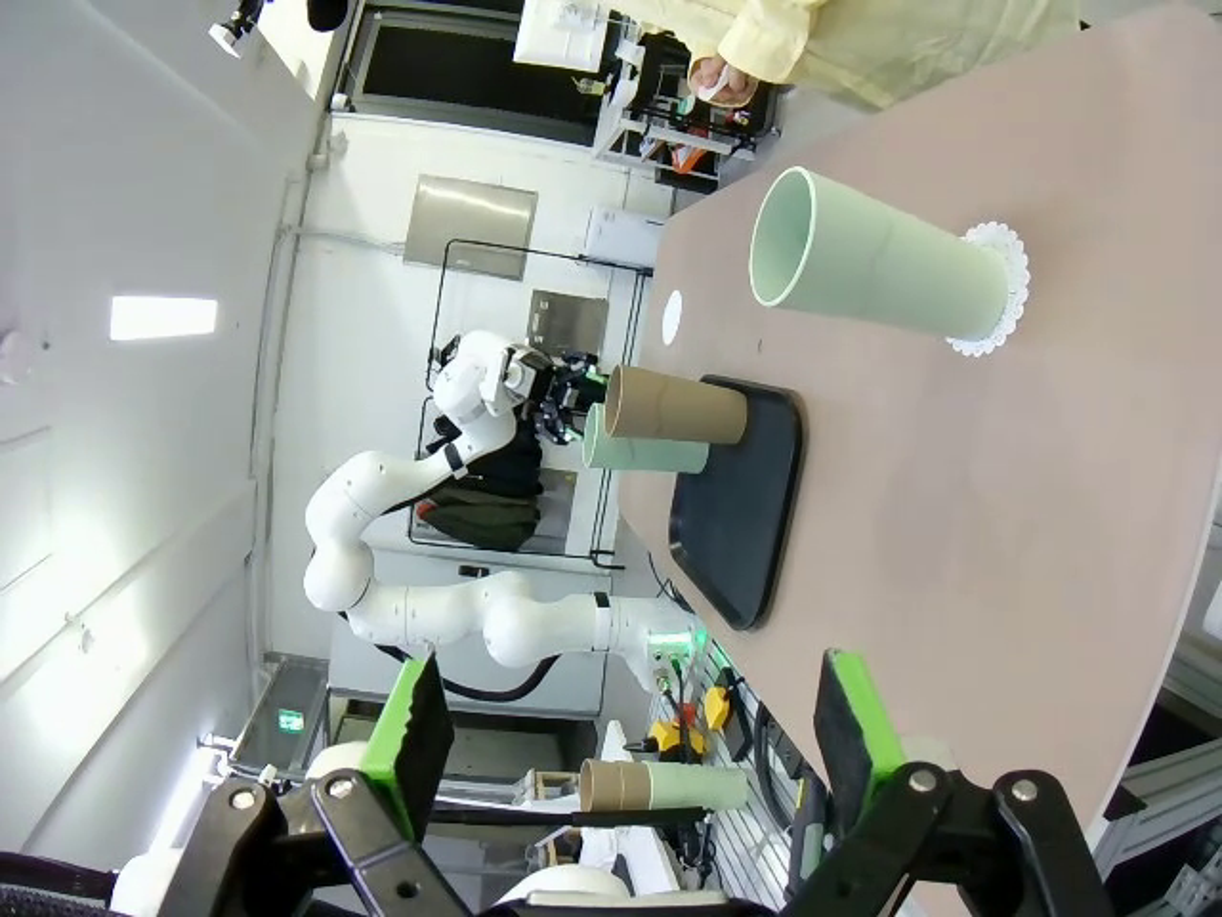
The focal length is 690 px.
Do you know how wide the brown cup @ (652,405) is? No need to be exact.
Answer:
7 centimetres
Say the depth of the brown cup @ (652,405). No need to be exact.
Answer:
77 centimetres
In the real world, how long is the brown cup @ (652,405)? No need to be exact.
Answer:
16 centimetres
